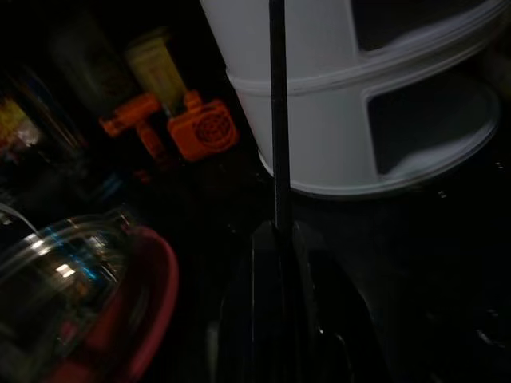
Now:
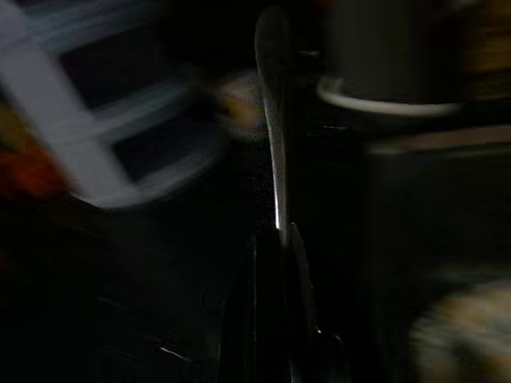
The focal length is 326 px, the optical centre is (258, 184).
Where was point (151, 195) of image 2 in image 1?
[399, 188]
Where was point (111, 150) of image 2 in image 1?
[364, 116]
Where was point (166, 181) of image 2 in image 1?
[423, 167]
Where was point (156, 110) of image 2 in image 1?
[453, 49]
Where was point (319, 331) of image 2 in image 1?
on the gripper
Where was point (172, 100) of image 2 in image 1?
[479, 31]
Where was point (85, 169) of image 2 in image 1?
[304, 143]
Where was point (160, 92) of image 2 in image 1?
[464, 16]
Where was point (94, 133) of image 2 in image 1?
[348, 88]
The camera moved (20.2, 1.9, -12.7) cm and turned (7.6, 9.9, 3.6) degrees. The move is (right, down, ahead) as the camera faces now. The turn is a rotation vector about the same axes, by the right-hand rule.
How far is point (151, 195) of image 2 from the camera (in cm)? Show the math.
In image 1: (399, 188)
Lens distortion: small
Without the rotation = (399, 188) rotated by (-7.6, -9.9, -3.6) degrees = (338, 223)
Shift in x = 338 - 151 = 187 px
Pixels from centre = 338 - 258 = 80 px
Depth = (focal length * move right - pixels from centre * move ahead) / shift = (326 * 20.2 - 80 * (-12.7)) / 187 = (6585.2 - (-1016)) / 187 = 7601.2 / 187 = 40.6 cm
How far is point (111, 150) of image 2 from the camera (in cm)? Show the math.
In image 1: (364, 116)
Lens distortion: small
Without the rotation = (364, 116) rotated by (-7.6, -9.9, -3.6) degrees = (300, 158)
Shift in x = 300 - 111 = 189 px
Pixels from centre = 300 - 258 = 42 px
Depth = (focal length * move right - pixels from centre * move ahead) / shift = (326 * 20.2 - 42 * (-12.7)) / 189 = (6585.2 - (-533.4)) / 189 = 7118.6 / 189 = 37.7 cm
